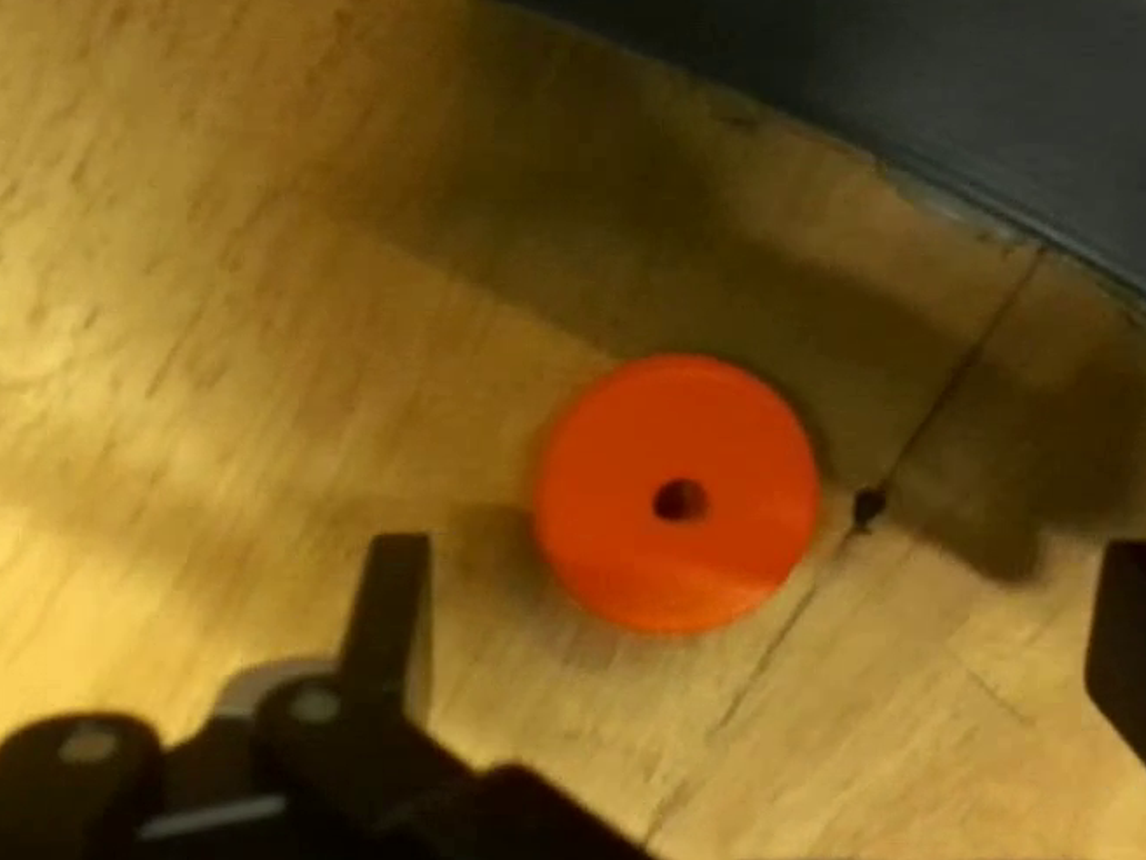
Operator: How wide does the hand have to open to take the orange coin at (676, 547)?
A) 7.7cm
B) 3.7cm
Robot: B
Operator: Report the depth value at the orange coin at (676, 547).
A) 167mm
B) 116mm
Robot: A
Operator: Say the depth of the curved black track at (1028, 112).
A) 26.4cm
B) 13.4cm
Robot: B
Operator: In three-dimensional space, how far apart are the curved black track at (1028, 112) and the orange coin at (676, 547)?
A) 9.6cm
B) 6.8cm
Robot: B
